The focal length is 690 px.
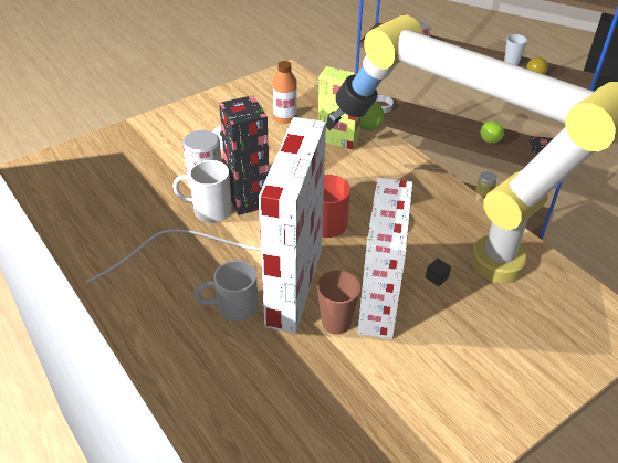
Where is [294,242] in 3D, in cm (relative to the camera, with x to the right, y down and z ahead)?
(-2.1, 1.6, 101.6)

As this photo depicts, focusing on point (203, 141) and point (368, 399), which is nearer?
point (368, 399)

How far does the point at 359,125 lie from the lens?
1.529 m

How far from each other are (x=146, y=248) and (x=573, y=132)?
0.774 m

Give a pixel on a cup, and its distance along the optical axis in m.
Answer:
(337, 291), 1.168 m

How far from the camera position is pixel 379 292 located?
1.085 meters

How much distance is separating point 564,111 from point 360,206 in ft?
1.637

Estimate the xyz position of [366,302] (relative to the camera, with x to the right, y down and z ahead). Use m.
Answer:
(0.091, 0.113, 1.107)

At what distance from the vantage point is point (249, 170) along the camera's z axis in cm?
130.6

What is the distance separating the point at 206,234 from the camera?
1325 mm

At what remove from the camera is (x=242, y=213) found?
1374mm

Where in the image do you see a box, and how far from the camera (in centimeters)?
[385,258], 103.1 centimeters

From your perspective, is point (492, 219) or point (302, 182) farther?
point (492, 219)

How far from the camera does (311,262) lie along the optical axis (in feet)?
3.939

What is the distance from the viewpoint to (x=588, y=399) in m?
1.084

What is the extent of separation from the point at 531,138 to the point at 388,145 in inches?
46.95

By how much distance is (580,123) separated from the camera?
0.964m

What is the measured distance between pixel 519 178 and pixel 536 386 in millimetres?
331

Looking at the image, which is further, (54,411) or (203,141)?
(54,411)

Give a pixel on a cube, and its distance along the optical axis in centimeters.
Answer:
(438, 272), 123.0 centimeters

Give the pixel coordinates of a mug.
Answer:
(232, 301)
